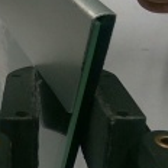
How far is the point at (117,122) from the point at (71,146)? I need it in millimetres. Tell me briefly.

Best guess: 20 mm.

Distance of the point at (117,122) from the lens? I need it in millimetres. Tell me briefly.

Estimated at 81 mm.

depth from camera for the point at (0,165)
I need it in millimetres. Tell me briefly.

Estimated at 65 mm.

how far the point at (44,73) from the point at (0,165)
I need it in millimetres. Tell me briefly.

Estimated: 39 mm.

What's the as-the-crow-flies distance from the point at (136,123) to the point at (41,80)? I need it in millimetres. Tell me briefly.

About 35 mm.

